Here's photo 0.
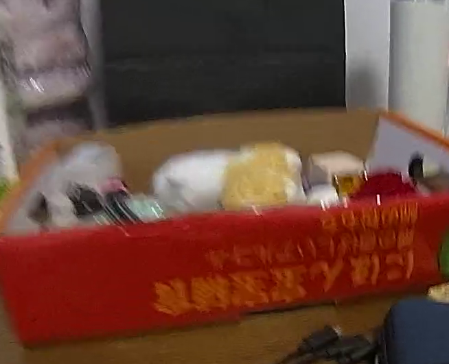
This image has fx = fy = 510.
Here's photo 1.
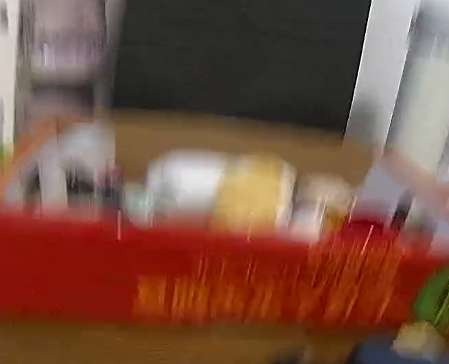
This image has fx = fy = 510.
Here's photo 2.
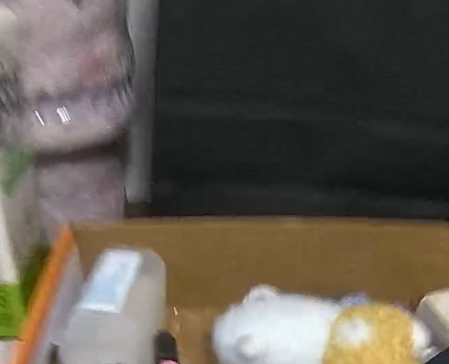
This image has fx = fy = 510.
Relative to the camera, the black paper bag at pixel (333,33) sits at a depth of 0.342 m.
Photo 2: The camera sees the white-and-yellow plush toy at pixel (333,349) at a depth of 0.246 m.
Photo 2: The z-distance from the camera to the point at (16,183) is 0.300 m.
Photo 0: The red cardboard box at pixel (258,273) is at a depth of 0.275 m.
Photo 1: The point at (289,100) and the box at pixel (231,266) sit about 0.306 m from each other.
